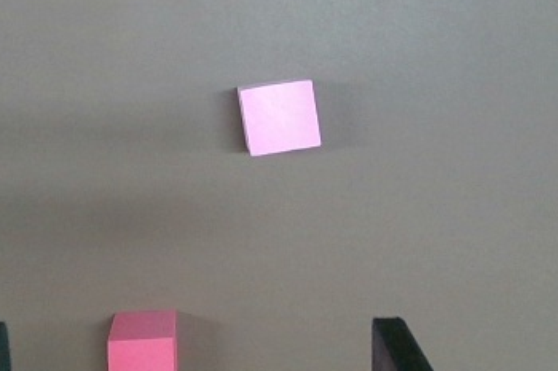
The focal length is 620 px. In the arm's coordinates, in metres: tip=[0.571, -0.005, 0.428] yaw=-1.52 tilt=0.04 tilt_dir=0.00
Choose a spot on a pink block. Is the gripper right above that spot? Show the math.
Pink block: pixel (142, 336)
Going straight down, the gripper lands at: (217, 133)
Offset right in the picture ≈ -0.071 m
Offset up in the picture ≈ -0.180 m
Picture right, in the arm's axes = (cos(yaw), sin(yaw)) = (cos(-1.52), sin(-1.52)) = (0.051, -0.999)
Picture up, in the arm's axes = (-sin(yaw), cos(yaw)) = (0.999, 0.051)
Move = offset right × picture right + offset up × picture up = -0.071 × (0.051, -0.999) + (-0.180) × (0.999, 0.051) = (-0.183, 0.062) m
Goal = tip + move = (0.571, -0.005) + (-0.183, 0.062) = (0.388, 0.057) m
Distance to move = √((-0.183)² + 0.062²) = 0.193 m
Lined up (within 0.02 m)? 0.193 ≥ 0.02, so no
